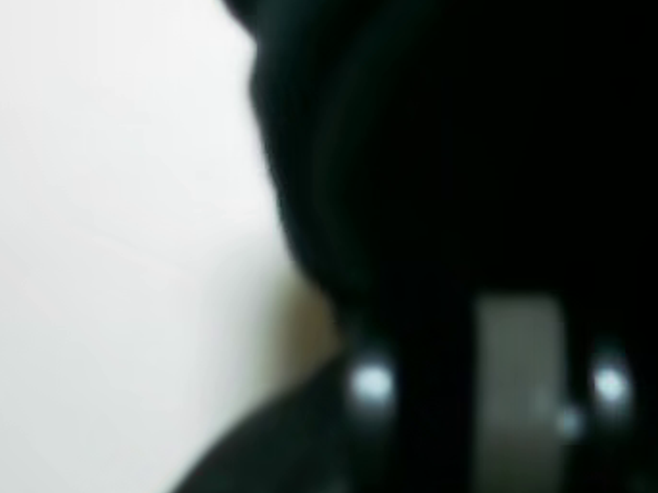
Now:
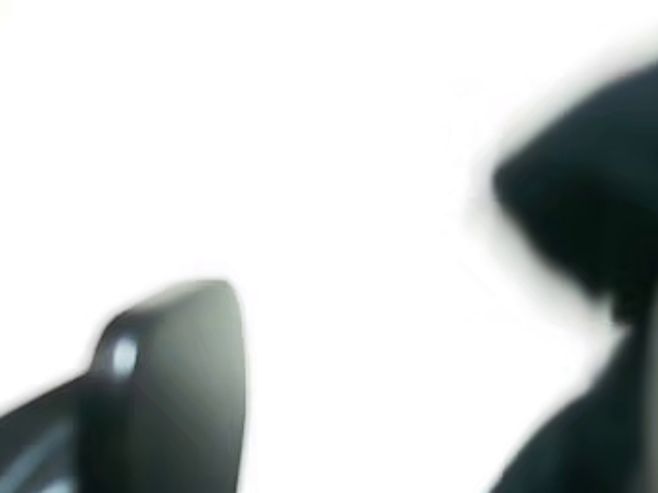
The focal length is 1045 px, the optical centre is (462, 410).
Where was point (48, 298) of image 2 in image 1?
out of view
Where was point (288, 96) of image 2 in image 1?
out of view
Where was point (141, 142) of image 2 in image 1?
out of view
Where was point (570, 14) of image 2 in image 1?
out of view
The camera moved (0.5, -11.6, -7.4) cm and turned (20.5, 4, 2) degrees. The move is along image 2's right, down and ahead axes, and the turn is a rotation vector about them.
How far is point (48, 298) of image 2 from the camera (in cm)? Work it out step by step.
Match in image 1: out of view, so can't triangulate
Depth by eye ~ 37.1 cm
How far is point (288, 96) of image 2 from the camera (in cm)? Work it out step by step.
Match in image 1: out of view, so can't triangulate
Depth by eye ~ 43.4 cm
